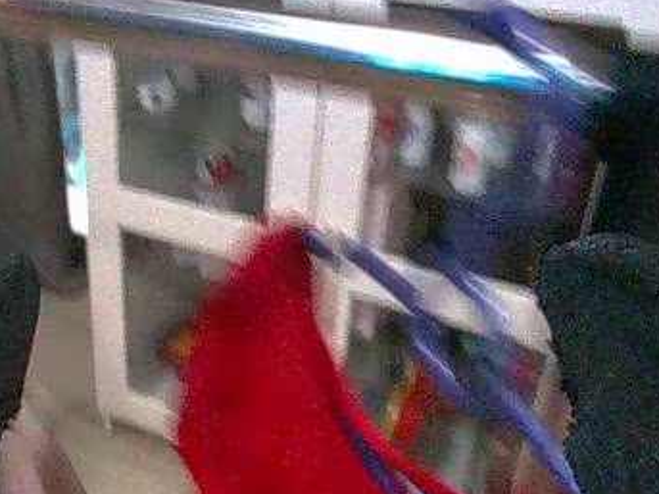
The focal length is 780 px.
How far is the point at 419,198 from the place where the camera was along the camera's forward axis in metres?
0.95

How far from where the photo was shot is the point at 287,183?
0.94 meters

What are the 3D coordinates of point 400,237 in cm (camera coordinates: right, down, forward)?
(8.6, -1.3, 98.6)

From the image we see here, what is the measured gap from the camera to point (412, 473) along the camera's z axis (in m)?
0.30

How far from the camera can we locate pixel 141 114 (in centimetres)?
100.8

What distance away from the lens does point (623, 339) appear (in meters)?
0.09

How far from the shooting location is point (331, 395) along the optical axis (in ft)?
1.06

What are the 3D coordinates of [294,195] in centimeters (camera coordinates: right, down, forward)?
(-4.3, -6.3, 94.2)

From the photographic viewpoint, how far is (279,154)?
927mm

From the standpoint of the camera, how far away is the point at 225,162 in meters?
1.10

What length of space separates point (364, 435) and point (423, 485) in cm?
3.0

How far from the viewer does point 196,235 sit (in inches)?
39.88

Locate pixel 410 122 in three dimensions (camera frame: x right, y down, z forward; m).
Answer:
(0.093, -0.147, 0.925)
